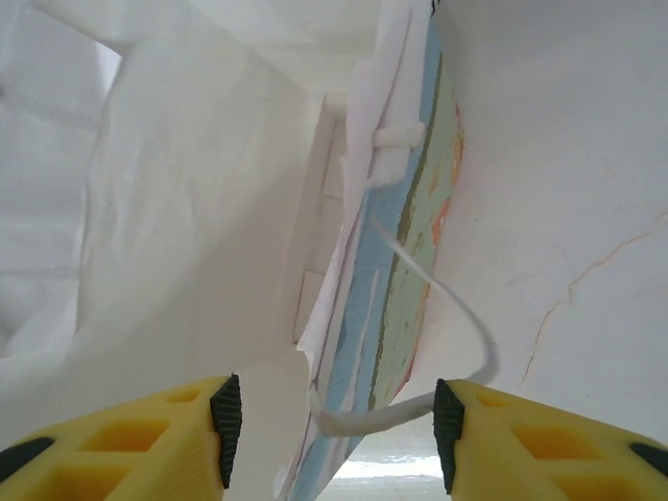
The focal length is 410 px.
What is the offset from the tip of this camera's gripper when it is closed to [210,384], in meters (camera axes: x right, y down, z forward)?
(-0.026, -0.006, -0.010)

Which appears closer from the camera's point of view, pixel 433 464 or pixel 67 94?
pixel 67 94

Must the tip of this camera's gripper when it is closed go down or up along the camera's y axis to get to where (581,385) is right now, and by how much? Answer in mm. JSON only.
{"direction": "down", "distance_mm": 65}

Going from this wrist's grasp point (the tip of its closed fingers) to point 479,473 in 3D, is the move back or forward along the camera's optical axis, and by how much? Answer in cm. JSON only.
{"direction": "back", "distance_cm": 2.6}

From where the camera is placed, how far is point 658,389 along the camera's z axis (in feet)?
0.920

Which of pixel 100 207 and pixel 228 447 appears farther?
pixel 100 207

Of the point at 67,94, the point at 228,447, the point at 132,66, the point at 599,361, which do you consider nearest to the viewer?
the point at 228,447

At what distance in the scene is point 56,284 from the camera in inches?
6.54

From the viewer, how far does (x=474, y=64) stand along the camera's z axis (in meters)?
0.322

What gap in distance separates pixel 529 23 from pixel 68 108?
0.316 meters

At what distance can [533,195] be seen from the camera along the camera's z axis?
308 mm

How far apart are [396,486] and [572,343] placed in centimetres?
18.7

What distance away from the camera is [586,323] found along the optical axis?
296 millimetres

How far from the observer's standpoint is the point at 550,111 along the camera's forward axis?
30.3cm

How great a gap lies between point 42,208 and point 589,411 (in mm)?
355

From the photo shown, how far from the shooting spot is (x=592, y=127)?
0.293 meters

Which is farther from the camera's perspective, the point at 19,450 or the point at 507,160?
the point at 507,160

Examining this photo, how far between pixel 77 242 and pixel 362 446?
0.951 ft

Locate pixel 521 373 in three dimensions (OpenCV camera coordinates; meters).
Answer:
(0.145, 0.094, 0.312)

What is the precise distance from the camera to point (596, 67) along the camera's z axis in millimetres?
292

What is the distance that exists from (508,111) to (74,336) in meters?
0.317

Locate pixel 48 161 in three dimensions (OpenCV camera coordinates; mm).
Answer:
(-106, -34, 153)

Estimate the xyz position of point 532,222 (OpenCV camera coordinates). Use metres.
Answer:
(0.152, -0.021, 0.308)

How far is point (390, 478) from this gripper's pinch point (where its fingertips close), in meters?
0.306

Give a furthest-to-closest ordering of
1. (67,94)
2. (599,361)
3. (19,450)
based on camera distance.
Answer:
(599,361) → (67,94) → (19,450)

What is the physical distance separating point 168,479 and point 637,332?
329 millimetres

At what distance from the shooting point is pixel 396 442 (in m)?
0.347
